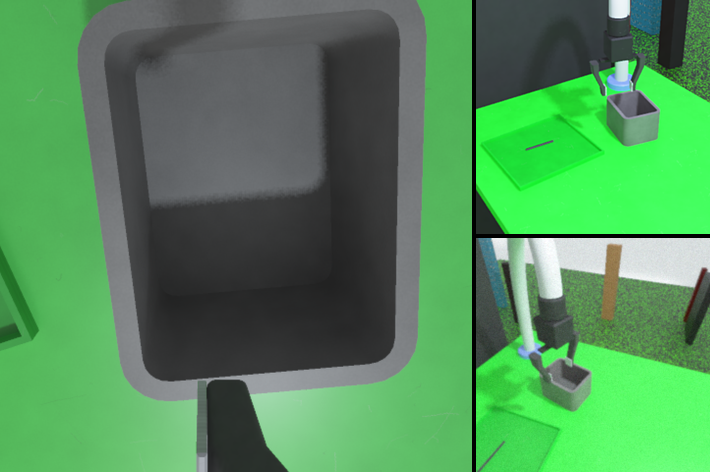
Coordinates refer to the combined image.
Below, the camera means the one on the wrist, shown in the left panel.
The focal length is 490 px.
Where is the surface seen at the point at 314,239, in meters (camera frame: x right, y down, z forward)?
(0.039, 0.002, 0.248)

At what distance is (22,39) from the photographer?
215 mm

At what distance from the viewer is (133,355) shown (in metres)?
0.168

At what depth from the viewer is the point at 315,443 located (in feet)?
0.926

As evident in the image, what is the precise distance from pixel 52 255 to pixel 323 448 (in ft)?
0.609

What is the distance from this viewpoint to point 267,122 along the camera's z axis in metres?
0.231

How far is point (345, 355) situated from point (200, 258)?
3.59 inches

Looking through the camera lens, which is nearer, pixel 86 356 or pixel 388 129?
pixel 388 129

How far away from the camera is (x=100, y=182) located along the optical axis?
0.152 m

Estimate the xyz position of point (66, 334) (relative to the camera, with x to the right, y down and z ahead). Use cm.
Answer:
(-8.9, 5.1, 25.3)

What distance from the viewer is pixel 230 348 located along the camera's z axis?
0.193m

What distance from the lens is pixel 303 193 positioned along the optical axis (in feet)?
0.791

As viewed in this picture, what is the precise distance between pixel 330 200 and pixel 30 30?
159 mm

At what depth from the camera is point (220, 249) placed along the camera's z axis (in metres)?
0.245

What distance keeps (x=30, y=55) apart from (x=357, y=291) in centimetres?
17.9

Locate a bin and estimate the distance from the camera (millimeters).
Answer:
(258, 188), 239 millimeters
